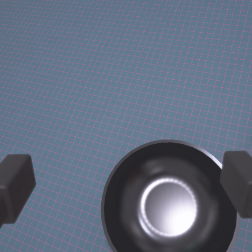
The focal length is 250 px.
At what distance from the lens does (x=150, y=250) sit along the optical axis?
0.737 feet

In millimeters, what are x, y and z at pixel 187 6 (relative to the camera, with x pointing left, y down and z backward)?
(-85, -164, -338)

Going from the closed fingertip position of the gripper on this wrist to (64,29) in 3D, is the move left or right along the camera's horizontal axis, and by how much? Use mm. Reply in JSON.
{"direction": "left", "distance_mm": 94}

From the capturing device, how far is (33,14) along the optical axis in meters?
0.411

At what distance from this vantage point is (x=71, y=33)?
0.373m

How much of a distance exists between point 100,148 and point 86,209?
0.068 m

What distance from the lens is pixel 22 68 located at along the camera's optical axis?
0.369 meters

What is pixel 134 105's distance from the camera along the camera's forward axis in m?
0.299

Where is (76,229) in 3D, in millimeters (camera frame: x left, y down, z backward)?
(51, 107, -259)

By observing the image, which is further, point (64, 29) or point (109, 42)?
point (64, 29)

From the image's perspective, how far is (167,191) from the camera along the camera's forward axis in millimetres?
247

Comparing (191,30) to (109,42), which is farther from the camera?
(109,42)

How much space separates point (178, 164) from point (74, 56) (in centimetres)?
21.4

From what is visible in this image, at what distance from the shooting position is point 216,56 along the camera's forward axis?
29.8cm

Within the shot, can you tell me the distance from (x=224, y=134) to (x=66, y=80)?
21.3 centimetres

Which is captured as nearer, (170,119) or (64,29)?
(170,119)

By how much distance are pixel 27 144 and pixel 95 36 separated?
0.576ft

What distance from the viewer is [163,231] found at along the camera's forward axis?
0.767ft

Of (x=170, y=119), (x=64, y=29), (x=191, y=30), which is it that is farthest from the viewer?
(x=64, y=29)

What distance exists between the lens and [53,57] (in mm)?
362

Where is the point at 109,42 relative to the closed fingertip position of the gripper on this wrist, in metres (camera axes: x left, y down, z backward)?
(0.024, -0.135, -0.238)

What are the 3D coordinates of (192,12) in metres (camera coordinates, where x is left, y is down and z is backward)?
(-0.089, -0.153, -0.333)

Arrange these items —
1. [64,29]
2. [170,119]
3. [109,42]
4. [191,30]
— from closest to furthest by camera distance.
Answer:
[170,119]
[191,30]
[109,42]
[64,29]

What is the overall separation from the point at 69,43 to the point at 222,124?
24.4 cm

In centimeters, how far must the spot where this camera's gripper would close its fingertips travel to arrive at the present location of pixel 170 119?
18.0

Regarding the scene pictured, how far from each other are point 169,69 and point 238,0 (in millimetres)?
134
